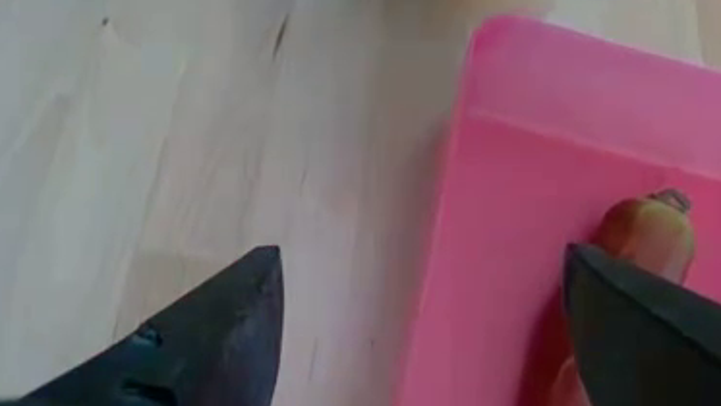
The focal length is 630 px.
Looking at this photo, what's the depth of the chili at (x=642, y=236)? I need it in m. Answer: 0.269
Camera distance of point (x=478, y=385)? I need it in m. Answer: 0.268
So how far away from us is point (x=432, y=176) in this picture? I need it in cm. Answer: 30.2
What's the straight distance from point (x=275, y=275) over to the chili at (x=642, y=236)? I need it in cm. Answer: 21.8
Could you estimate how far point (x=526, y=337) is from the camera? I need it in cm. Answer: 27.8
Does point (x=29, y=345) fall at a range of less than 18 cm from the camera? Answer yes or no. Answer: No
